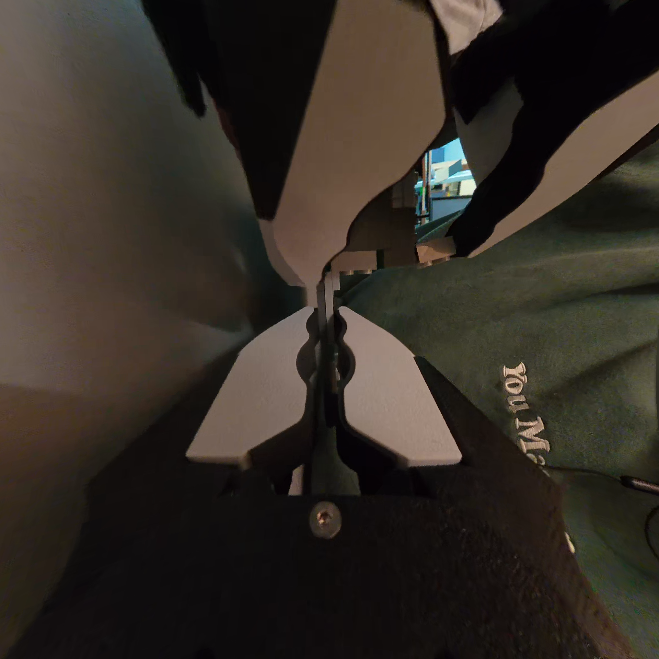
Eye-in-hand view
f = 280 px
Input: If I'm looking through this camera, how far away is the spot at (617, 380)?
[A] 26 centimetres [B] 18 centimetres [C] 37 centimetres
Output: [B]
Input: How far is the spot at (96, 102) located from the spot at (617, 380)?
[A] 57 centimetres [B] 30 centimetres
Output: [B]
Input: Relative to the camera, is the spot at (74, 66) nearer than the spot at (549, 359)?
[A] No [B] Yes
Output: [B]
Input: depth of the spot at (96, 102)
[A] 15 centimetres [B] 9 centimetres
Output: [B]
